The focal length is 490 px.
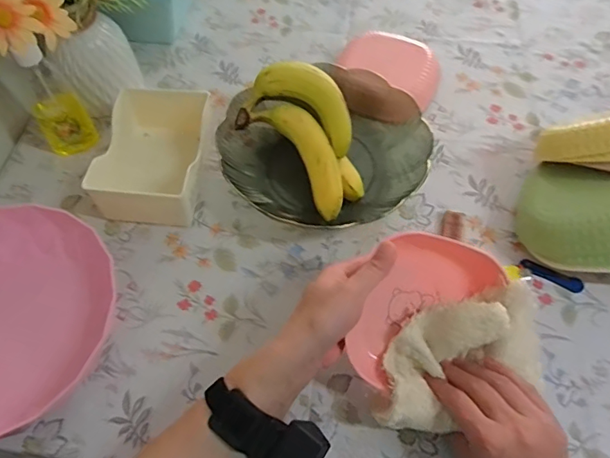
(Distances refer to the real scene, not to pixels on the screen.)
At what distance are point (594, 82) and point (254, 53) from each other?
0.473 metres

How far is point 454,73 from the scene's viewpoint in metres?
0.709

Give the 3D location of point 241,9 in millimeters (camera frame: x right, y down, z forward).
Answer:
(-103, -352, 777)

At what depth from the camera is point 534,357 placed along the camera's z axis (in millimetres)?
454

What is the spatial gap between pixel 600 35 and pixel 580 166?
1.142ft

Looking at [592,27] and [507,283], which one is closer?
[507,283]

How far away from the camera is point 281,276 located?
53.4 centimetres

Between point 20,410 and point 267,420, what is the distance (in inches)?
10.07

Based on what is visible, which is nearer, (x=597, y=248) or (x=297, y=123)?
(x=597, y=248)

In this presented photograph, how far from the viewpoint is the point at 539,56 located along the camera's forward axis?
726 millimetres

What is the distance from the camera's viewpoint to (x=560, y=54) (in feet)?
2.388

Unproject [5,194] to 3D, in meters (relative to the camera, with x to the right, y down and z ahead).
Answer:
(-0.384, -0.044, 0.594)

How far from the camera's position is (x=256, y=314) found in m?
0.510

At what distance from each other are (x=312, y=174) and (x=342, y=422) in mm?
255

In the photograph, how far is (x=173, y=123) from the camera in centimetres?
62.2

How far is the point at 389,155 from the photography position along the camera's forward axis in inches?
24.31

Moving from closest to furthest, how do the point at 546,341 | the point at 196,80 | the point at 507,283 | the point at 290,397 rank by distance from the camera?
the point at 290,397 < the point at 507,283 < the point at 546,341 < the point at 196,80

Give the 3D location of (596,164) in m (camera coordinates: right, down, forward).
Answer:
(0.289, -0.064, 0.514)

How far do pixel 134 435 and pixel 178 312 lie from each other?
12.4cm

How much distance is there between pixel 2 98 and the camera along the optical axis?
587mm

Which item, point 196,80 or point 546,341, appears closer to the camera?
point 546,341

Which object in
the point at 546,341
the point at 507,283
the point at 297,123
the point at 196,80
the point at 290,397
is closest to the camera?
the point at 290,397

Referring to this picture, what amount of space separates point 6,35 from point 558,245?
1.767 ft
